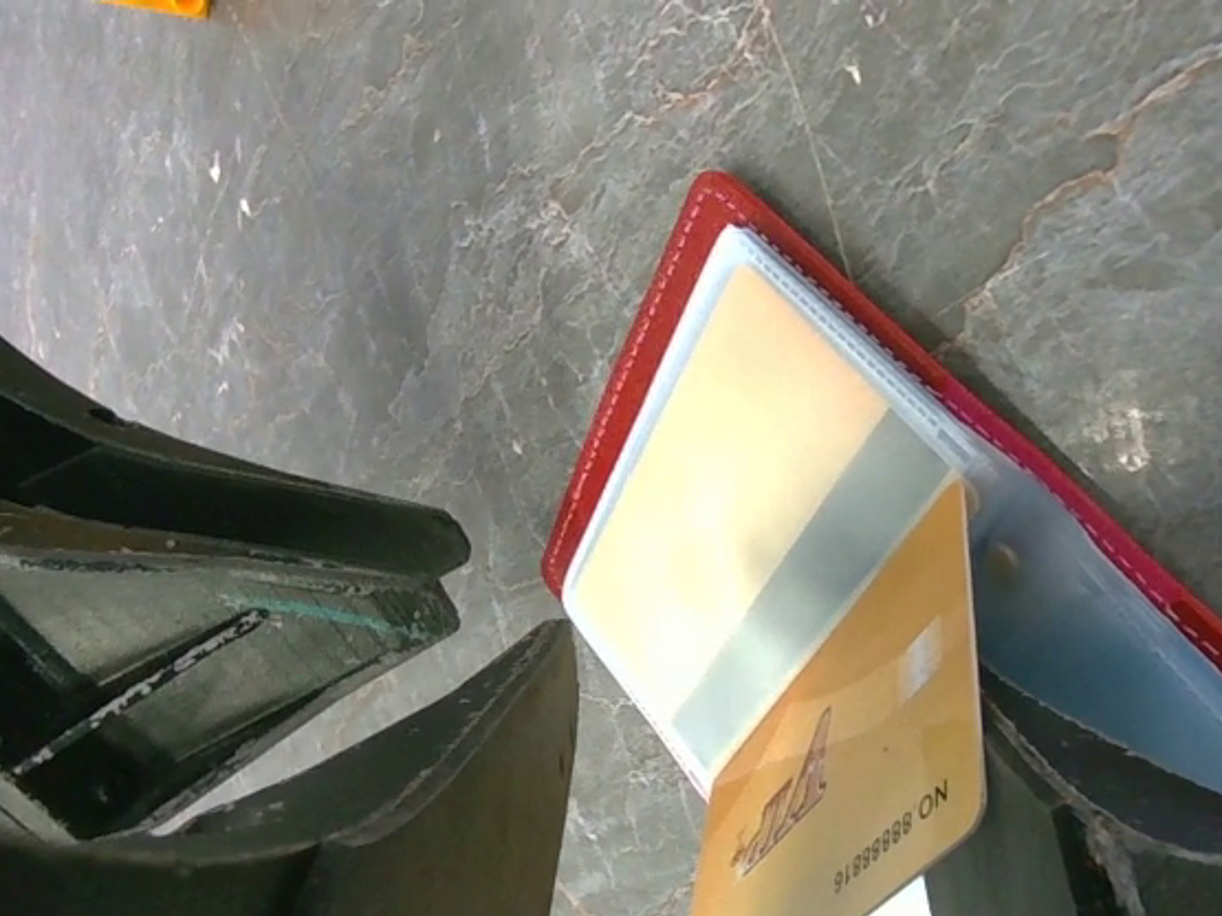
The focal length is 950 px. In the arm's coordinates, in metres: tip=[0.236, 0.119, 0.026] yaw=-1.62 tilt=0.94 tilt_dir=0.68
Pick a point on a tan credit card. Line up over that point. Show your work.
Tan credit card: pixel (846, 798)
Where the gripper would land: (795, 617)
Error right in the picture ≈ 0.034 m
Error up in the picture ≈ -0.009 m
Picture right, in the arm's axes = (cos(yaw), sin(yaw)) = (cos(-1.62), sin(-1.62)) = (-0.049, -0.999)
Picture up, in the arm's axes = (-sin(yaw), cos(yaw)) = (0.999, -0.049)
Move = error right × picture right + error up × picture up = 0.034 × (-0.049, -0.999) + (-0.009) × (0.999, -0.049) = (-0.011, -0.034) m
Target = tip + move = (0.236, 0.119) + (-0.011, -0.034) = (0.225, 0.085) m
Distance to move = √((-0.011)² + (-0.034)²) = 0.036 m
Lined up before moving (within 0.02 m)? 0.036 ≥ 0.02, so no
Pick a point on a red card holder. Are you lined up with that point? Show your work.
Red card holder: pixel (723, 208)
Where the gripper would land: (795, 617)
Error right in the picture ≈ -0.023 m
Error up in the picture ≈ 0.067 m
Picture right, in the arm's axes = (cos(yaw), sin(yaw)) = (cos(-1.62), sin(-1.62)) = (-0.049, -0.999)
Picture up, in the arm's axes = (-sin(yaw), cos(yaw)) = (0.999, -0.049)
Move = error right × picture right + error up × picture up = -0.023 × (-0.049, -0.999) + 0.067 × (0.999, -0.049) = (0.068, 0.020) m
Target = tip + move = (0.236, 0.119) + (0.068, 0.020) = (0.304, 0.139) m
Distance to move = √(0.068² + 0.020²) = 0.071 m
Lined up (within 0.02 m)? 0.071 ≥ 0.02, so no
